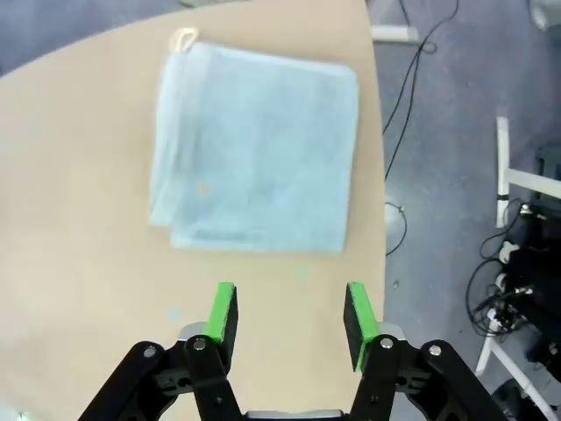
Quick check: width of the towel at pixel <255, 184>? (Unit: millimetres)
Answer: approx. 177 millimetres
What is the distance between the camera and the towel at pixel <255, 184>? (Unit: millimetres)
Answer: approx. 277 millimetres
